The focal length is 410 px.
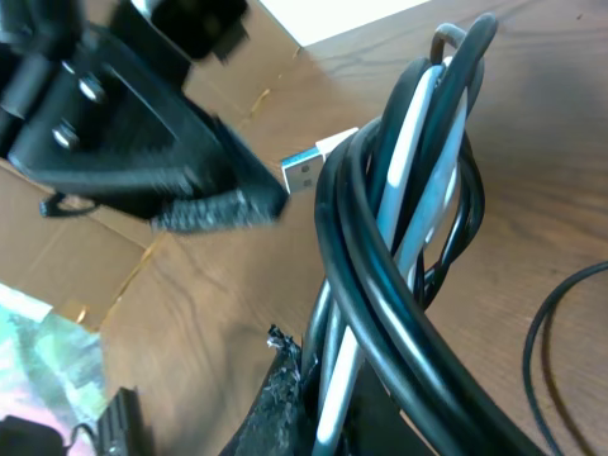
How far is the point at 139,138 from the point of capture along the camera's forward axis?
0.538 ft

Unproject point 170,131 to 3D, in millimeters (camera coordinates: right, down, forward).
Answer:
(-52, -38, 162)

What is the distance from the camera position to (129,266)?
936 millimetres

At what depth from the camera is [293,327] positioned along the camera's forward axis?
1.377 feet

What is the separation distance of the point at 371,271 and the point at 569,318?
0.769 ft

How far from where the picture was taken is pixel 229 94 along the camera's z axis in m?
0.934

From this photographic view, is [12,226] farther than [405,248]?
Yes

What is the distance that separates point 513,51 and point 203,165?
1.263 feet

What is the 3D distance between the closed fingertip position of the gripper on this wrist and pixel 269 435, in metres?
0.035

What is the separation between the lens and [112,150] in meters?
0.164

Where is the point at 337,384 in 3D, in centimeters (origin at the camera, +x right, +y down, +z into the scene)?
(0.5, 2.5, 6.5)

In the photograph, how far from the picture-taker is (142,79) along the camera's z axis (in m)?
0.163

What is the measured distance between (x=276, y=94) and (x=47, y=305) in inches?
26.47

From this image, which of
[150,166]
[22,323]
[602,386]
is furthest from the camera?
[22,323]

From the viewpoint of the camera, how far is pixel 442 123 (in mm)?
77

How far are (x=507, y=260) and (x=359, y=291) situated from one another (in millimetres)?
263

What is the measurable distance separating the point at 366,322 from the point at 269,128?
2.629 feet

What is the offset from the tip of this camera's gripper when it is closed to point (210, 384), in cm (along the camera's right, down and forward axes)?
(-10.7, 14.4, 37.6)

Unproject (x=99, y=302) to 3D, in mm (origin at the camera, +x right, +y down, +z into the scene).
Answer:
(-456, 165, 920)

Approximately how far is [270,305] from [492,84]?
331 mm

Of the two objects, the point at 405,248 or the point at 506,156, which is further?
the point at 506,156

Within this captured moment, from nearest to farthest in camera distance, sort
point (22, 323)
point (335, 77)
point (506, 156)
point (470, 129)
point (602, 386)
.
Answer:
point (602, 386) → point (506, 156) → point (470, 129) → point (335, 77) → point (22, 323)

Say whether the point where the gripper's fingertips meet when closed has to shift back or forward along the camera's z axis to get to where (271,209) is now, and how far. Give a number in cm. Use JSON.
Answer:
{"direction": "forward", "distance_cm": 6.4}

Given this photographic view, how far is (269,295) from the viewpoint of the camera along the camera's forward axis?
1.600 feet

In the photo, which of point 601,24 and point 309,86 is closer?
point 601,24

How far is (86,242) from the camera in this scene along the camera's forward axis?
0.888 meters

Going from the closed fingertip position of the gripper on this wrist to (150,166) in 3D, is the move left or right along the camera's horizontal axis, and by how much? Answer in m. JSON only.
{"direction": "left", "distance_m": 0.061}
